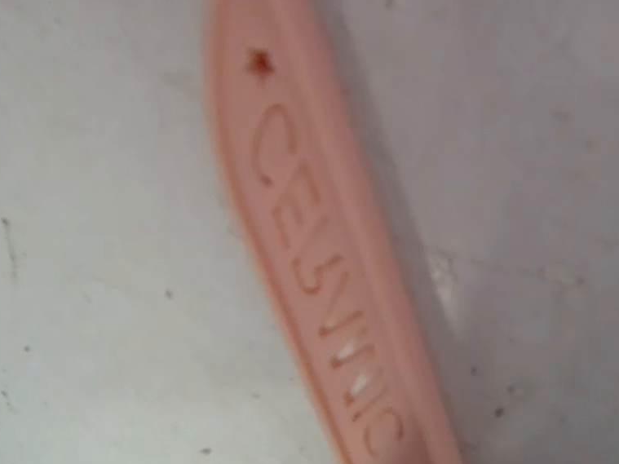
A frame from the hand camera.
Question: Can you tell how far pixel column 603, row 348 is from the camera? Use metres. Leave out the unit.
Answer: 0.064

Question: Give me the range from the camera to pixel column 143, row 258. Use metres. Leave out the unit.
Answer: 0.095

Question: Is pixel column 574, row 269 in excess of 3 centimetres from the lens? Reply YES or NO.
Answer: YES

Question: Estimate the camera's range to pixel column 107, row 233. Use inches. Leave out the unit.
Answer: 3.8

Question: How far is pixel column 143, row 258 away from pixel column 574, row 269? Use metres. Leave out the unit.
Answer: 0.066

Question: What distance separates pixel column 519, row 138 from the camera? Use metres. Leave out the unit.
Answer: 0.060

